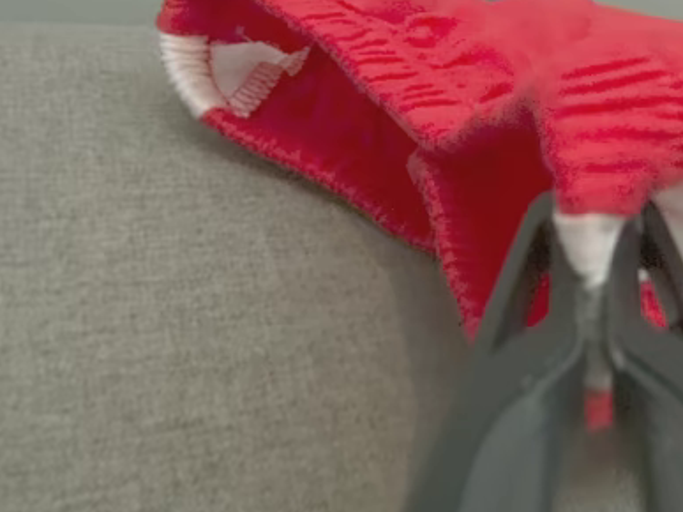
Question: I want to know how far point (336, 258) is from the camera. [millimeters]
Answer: 211 millimeters.

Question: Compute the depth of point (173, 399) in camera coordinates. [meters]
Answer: 0.18 meters.

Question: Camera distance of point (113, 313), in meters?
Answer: 0.19 meters.

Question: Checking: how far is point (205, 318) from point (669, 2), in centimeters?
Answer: 54 centimeters.

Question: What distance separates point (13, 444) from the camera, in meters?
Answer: 0.17 meters.

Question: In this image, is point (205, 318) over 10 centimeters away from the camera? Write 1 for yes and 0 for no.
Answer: 1

